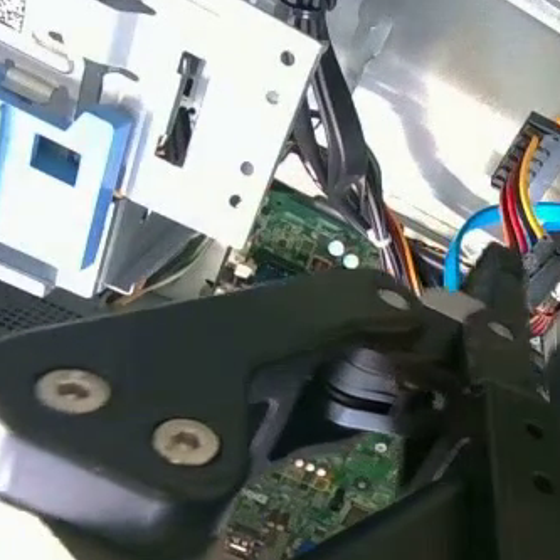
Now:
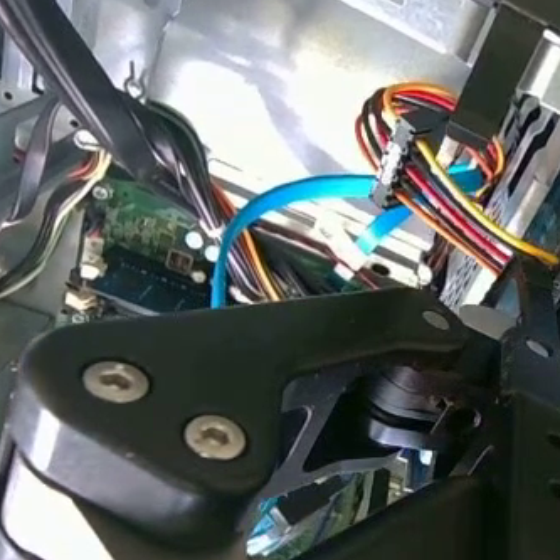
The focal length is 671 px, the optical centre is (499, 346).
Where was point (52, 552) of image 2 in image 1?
on the gripper
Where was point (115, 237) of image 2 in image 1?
[262, 242]
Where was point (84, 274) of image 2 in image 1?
[238, 273]
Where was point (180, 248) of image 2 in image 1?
[321, 254]
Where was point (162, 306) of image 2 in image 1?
hidden
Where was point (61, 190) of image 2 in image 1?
hidden
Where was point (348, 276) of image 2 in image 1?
hidden
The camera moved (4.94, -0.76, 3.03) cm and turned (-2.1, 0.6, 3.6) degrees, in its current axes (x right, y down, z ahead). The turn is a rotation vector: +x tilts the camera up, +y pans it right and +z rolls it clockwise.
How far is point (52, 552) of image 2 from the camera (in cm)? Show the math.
Same point in image 1: it moves with the camera, so can't triangulate
Depth ≈ 6.9 cm
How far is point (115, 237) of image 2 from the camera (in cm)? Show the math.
Same point in image 1: (262, 242)
Lens distortion: small
Without the rotation = (262, 242) rotated by (2.1, -0.6, -3.6) degrees = (246, 232)
Disparity in x = 246 − 115 = 131 px
Pixels from centre = 246 − 499 = -253 px
Depth = (focal length × move right − pixels from centre × move ahead) / disparity = (671 × 4.94 − (-253) × 3.03) / 131 = (3314.74 − (-766.59)) / 131 = 4081.33 / 131 = 31.2 cm
